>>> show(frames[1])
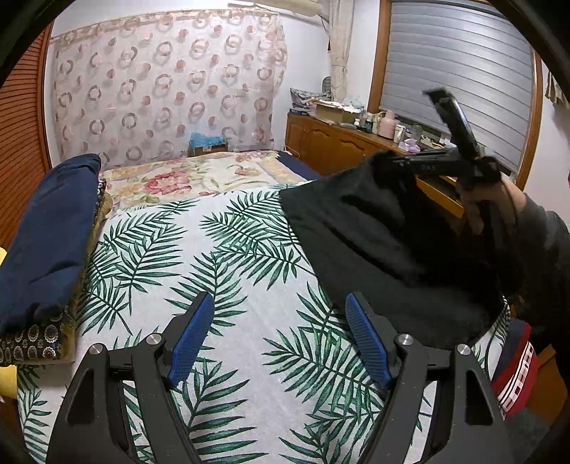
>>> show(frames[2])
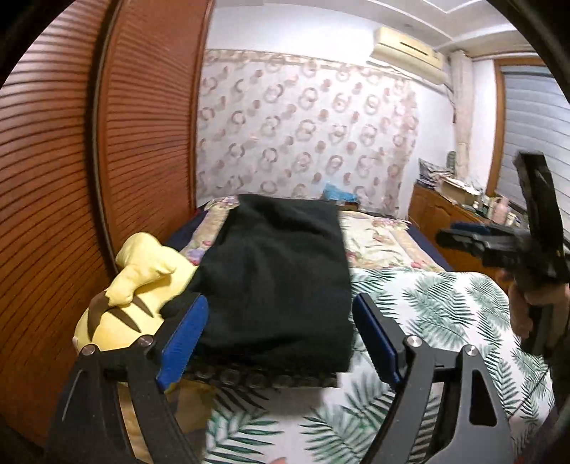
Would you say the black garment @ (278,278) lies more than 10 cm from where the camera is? yes
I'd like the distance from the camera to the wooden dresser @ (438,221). Somewhere near 166.3 cm.
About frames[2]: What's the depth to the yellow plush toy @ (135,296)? Depth: 38.7 cm.
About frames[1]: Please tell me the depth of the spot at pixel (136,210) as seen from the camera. 31.3 cm from the camera.
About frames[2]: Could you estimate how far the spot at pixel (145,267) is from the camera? The spot at pixel (145,267) sits about 41.5 cm away.
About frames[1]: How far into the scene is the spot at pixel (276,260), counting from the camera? Depth: 26.6 cm.
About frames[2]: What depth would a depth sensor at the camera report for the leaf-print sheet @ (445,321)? Approximately 27.8 cm.
